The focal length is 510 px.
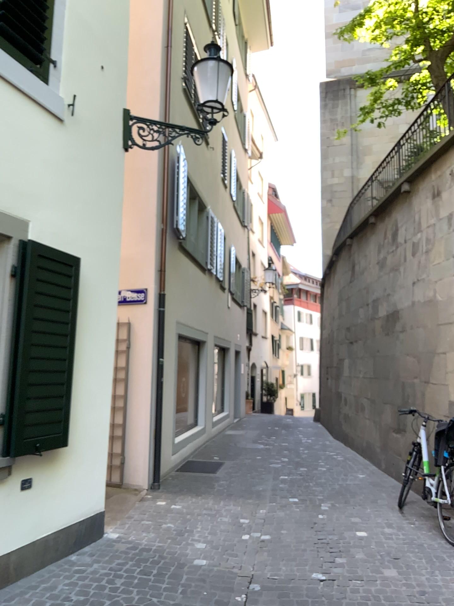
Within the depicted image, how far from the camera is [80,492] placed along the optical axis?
14.2ft

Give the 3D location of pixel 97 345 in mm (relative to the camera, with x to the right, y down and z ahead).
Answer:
(-1183, 400, 4594)

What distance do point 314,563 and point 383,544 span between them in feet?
2.44

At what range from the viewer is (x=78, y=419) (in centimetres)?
434

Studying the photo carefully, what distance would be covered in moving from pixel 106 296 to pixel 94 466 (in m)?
1.55

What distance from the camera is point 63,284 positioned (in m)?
3.99

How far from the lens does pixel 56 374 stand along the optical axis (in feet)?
12.8

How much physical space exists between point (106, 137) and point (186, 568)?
3.91 metres

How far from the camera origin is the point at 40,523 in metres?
3.85

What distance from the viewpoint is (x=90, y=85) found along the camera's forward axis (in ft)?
15.1

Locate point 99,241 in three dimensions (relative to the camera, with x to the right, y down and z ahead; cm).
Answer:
(-120, -56, 473)

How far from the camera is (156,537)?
4.61 m

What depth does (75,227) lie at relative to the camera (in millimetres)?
4355

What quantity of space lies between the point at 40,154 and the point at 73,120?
60cm

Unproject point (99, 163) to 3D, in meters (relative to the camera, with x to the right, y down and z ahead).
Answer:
(-1.21, -1.30, 4.80)

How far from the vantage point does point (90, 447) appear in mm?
4496
